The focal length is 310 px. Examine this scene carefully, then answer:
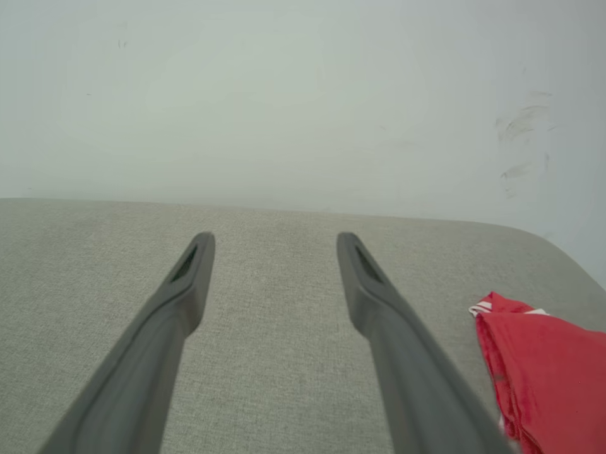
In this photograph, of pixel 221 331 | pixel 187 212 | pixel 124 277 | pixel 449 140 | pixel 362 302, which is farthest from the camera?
pixel 449 140

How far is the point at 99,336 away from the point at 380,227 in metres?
0.379

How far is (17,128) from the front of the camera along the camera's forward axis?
0.638 metres

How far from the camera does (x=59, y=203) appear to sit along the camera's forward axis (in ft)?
1.726

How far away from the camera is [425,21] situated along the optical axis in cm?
50.8

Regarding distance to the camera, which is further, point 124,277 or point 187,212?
point 187,212

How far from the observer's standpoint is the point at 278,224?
1.509ft

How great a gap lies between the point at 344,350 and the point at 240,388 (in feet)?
0.309

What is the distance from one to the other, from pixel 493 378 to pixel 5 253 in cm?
57.2

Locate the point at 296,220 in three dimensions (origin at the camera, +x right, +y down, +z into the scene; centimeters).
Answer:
(-1.1, -1.1, 47.9)

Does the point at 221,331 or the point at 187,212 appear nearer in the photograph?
the point at 221,331

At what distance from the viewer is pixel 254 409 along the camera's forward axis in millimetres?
230

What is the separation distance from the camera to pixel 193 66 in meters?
0.557

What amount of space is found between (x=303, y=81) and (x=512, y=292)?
459mm

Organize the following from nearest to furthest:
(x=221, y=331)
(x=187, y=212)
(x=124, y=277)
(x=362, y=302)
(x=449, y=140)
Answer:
(x=362, y=302) → (x=221, y=331) → (x=124, y=277) → (x=187, y=212) → (x=449, y=140)

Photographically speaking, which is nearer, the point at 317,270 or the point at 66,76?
the point at 317,270

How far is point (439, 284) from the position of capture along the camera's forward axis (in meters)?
0.359

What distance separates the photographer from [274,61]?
54.7 cm

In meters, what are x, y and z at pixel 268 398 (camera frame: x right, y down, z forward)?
(-0.027, 0.134, 0.237)

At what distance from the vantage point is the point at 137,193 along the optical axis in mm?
705

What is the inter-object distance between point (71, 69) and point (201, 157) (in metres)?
0.315

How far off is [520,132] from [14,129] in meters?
1.078

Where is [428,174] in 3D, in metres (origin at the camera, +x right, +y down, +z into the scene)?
(0.250, -0.106, 0.641)
